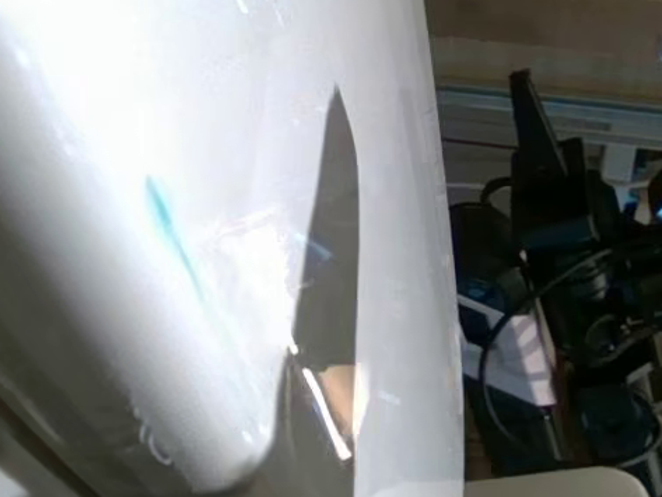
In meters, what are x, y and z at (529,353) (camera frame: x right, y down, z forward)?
(0.131, 0.068, 0.595)

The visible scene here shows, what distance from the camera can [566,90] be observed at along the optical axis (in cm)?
116.8

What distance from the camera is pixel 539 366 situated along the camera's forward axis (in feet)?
1.97

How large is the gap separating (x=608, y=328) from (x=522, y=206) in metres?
0.10

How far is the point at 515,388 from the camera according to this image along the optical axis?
0.60 meters

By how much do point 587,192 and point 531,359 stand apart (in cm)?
11.6

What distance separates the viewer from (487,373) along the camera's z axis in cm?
60.1

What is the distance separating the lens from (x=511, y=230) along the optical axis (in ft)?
1.91

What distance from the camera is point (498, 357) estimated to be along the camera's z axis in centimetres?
59.7

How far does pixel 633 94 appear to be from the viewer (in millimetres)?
1158

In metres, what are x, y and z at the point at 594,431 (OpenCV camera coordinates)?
(0.177, 0.122, 0.610)

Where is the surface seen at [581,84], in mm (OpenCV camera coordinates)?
(328, -213, 1162)

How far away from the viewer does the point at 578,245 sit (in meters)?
0.57

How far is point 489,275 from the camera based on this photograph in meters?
0.59
